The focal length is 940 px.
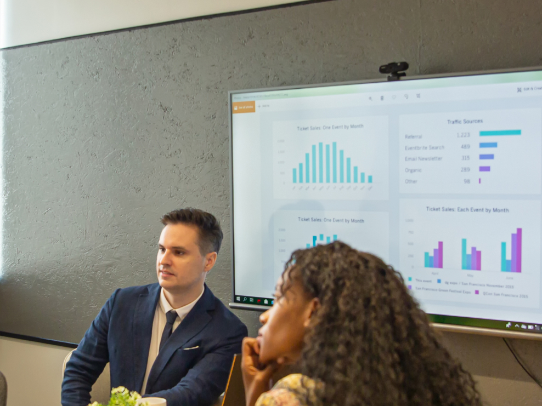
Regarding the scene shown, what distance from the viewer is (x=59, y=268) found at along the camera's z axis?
459 cm

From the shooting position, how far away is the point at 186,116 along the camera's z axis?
408 cm

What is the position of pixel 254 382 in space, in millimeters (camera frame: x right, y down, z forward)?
(-36, 391, 2021)

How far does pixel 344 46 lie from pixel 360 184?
21.5 inches

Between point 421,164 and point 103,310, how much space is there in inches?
49.8

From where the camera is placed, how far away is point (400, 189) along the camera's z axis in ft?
10.9

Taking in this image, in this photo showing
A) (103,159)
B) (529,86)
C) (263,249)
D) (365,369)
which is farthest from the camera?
(103,159)

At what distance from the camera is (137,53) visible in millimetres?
4261

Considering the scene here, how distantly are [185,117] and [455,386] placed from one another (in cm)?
261

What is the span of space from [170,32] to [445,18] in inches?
51.5

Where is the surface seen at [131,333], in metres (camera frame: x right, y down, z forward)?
(-0.51, 0.48, 3.35)

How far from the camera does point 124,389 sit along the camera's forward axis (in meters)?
2.22

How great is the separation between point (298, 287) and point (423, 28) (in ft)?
6.01

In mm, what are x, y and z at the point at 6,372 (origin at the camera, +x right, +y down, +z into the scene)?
(-1401, 897, 4828)

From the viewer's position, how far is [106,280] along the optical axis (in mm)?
4377

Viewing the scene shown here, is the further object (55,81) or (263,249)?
(55,81)

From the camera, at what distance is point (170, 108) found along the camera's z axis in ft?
13.6

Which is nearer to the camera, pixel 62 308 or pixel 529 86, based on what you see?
pixel 529 86

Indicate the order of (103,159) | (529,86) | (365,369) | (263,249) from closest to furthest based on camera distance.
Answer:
(365,369) < (529,86) < (263,249) < (103,159)

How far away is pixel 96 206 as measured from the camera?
4.43 meters

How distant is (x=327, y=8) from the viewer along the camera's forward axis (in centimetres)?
364

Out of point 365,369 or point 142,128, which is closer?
point 365,369

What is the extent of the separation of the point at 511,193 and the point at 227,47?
4.64 feet
